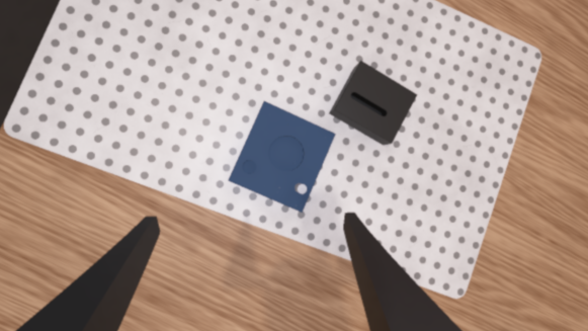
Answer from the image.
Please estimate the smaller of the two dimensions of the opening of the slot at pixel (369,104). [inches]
0.3
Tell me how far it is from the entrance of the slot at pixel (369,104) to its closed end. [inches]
0.5
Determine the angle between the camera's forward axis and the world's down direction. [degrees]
8
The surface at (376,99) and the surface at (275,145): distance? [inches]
4.2
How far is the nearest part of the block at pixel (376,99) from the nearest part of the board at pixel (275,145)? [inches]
0.6
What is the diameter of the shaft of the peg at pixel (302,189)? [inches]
0.3
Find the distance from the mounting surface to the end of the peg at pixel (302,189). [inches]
0.7
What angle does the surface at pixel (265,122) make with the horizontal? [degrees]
0
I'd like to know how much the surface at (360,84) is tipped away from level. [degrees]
0
